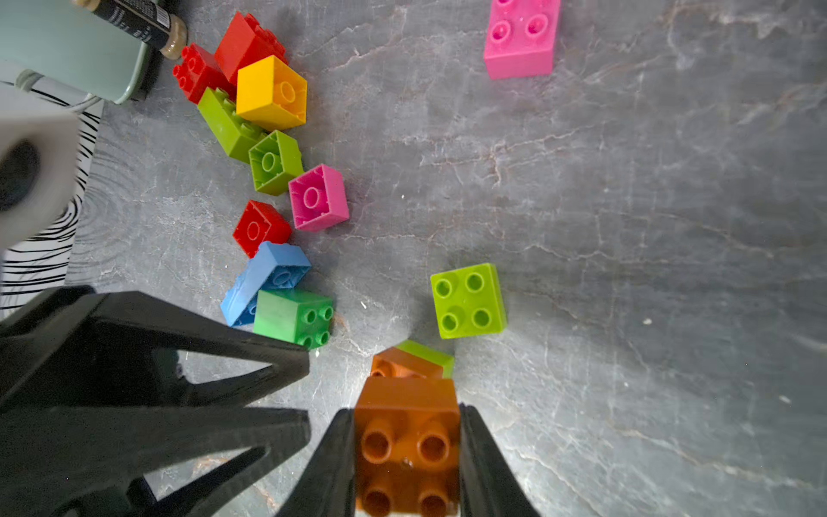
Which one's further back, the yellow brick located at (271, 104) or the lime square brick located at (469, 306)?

The yellow brick.

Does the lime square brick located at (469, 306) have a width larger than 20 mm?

Yep.

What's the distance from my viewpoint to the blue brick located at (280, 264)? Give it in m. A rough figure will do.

0.19 m.

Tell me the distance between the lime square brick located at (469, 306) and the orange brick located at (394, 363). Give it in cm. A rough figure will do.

5 cm.

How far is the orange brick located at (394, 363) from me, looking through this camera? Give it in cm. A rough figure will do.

14 cm.

